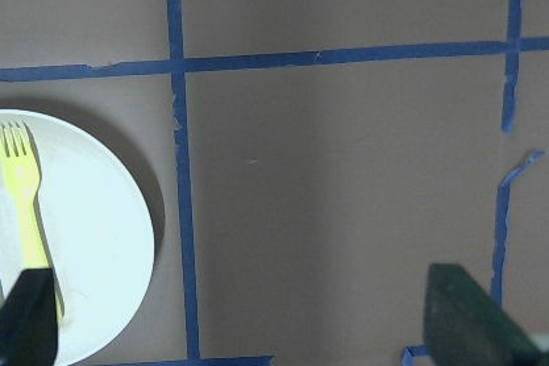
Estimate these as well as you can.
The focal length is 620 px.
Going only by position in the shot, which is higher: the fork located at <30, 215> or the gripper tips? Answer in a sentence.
The fork located at <30, 215> is higher in the shot.
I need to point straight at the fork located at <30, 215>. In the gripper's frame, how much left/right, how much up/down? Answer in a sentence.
The sideways and vertical offset from the gripper's axis to the fork located at <30, 215> is 13.8 centimeters left and 8.0 centimeters down.
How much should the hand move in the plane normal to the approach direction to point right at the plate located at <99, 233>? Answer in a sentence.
The gripper should go 8.9 centimeters left and 9.7 centimeters down.
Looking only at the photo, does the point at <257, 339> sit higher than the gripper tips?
No.
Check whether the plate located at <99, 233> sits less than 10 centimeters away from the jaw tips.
No
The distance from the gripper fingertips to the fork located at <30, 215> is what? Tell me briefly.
Around 32.0 centimeters to the fork located at <30, 215>.
